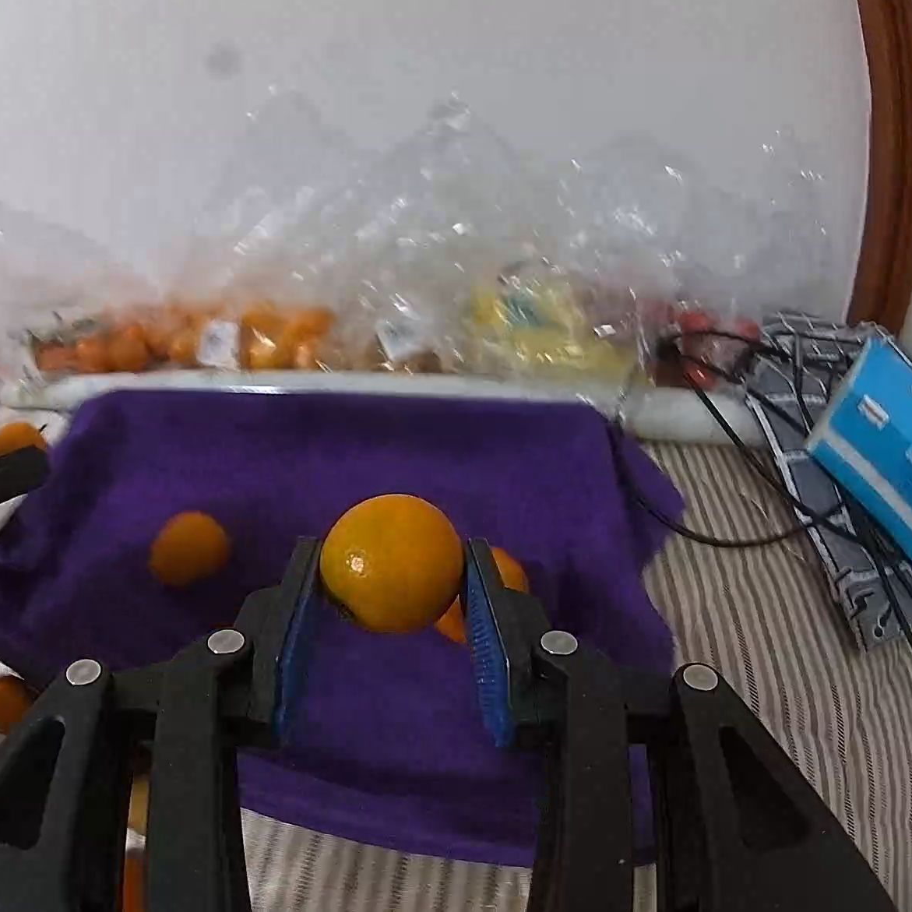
Considering only the image's vertical axis, to reach the yellow fruit at (x=389, y=561), which way does the purple towel at (x=393, y=762) need to move? up
Compared with 8cm, is the yellow fruit at (x=389, y=561) narrower? yes
